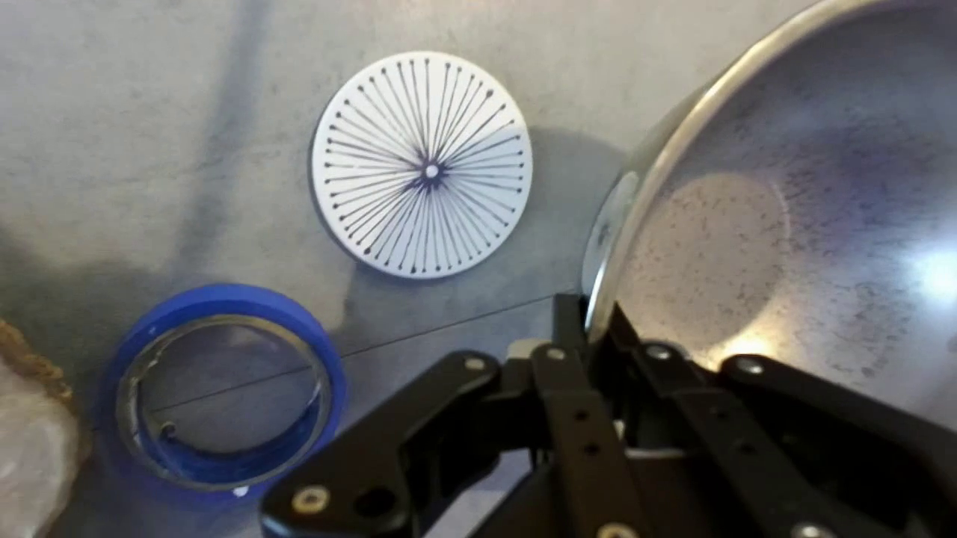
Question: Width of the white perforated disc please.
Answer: The white perforated disc: about 104 mm.

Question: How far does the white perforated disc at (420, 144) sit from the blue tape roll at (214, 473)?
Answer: It's about 176 mm.

